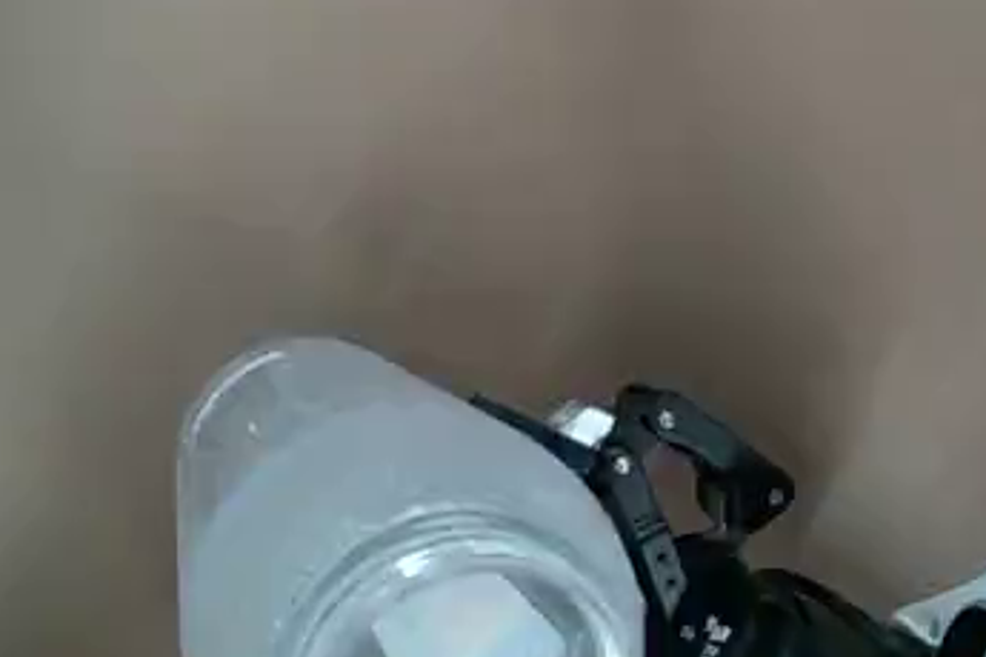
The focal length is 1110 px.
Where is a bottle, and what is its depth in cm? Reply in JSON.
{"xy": [395, 564], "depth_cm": 19.4}
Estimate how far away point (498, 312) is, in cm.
42.1
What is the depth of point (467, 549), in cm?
19.9
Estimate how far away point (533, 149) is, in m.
0.417
